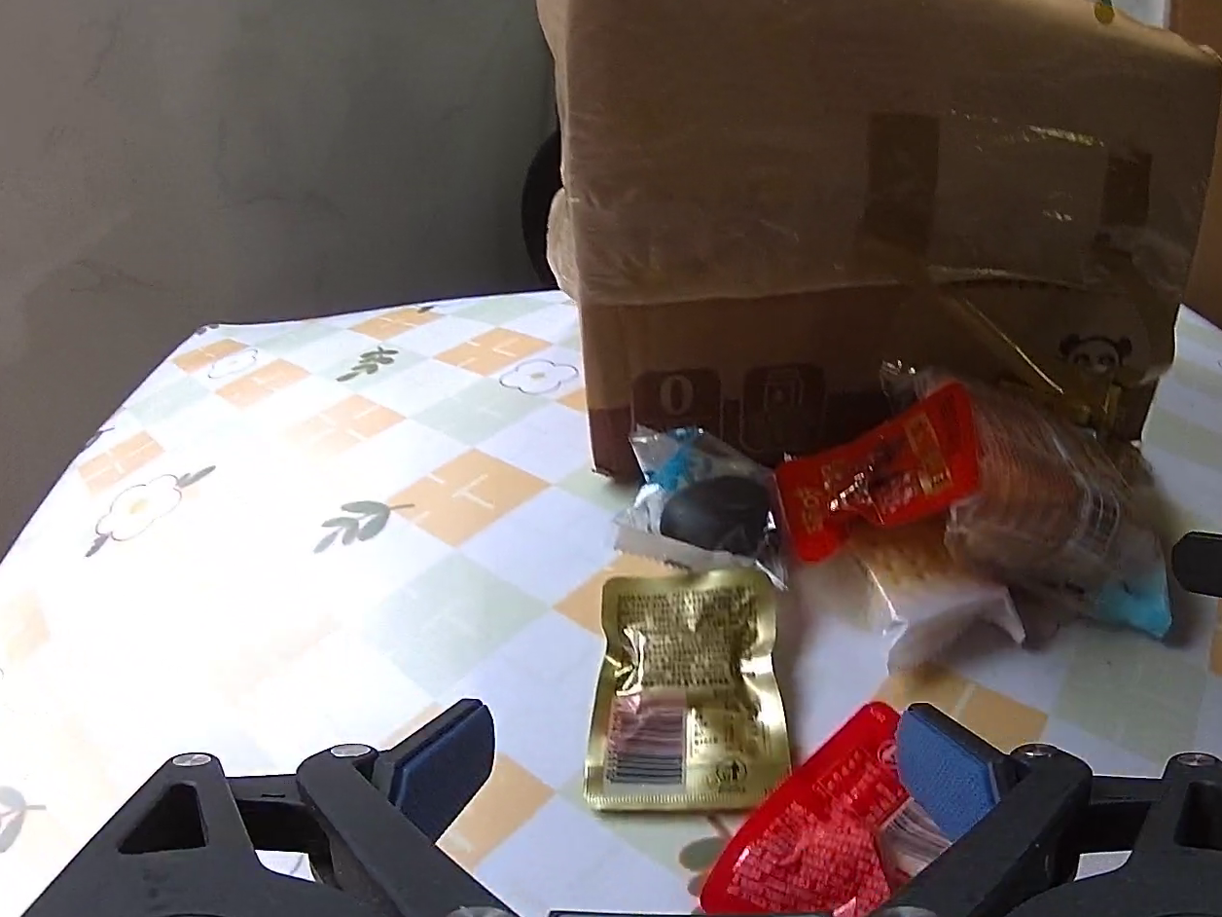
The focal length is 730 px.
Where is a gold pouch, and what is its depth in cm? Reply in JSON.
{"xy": [682, 688], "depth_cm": 21.8}
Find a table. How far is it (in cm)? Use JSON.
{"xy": [219, 514], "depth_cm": 29.3}
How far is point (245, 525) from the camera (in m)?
0.29
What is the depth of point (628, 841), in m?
0.18
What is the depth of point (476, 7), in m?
1.10
